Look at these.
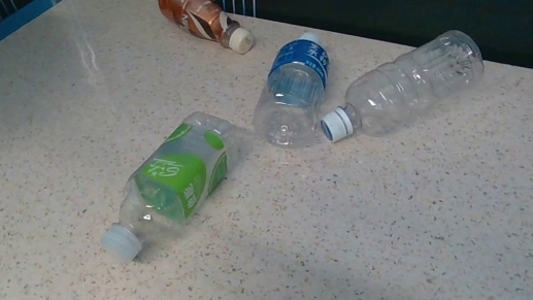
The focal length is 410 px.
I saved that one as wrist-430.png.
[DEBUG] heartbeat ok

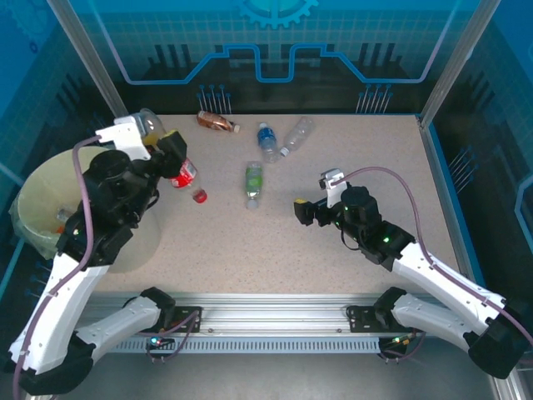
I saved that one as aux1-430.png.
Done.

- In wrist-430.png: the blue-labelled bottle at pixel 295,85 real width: 63mm
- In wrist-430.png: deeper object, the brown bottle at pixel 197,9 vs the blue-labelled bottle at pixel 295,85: the brown bottle
